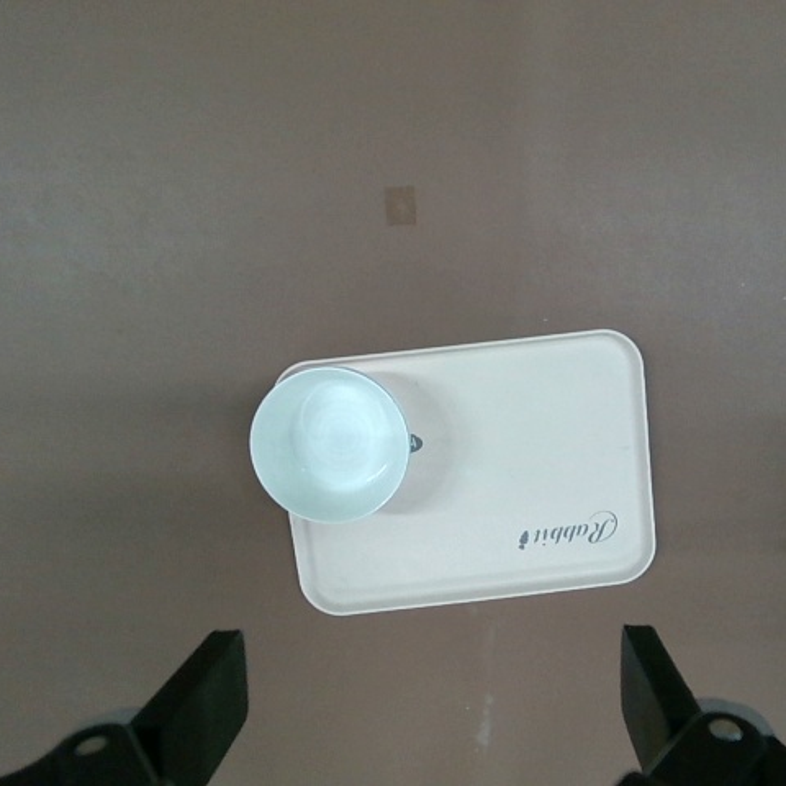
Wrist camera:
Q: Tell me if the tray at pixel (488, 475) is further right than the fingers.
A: yes
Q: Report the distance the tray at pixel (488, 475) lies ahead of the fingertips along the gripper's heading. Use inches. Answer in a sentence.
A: Along where the gripper points, the separation between its tips and the tray at pixel (488, 475) is 15 in.
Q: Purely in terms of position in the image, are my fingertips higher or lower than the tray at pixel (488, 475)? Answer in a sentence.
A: The fingertips are lower in the image.
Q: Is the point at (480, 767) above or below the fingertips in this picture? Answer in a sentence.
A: The point at (480, 767) appears below the fingertips in the picture.
